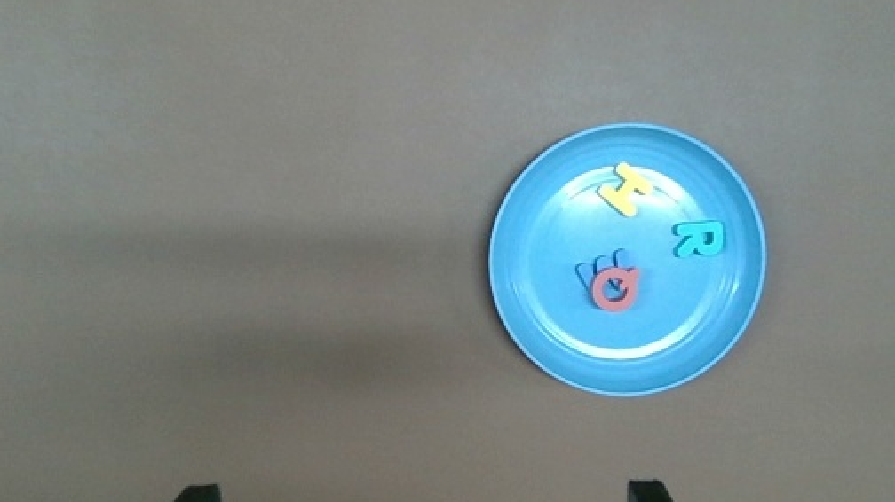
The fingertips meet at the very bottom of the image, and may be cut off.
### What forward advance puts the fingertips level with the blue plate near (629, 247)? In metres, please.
0.350 metres

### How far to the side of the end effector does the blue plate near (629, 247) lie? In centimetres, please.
right by 13.1 centimetres

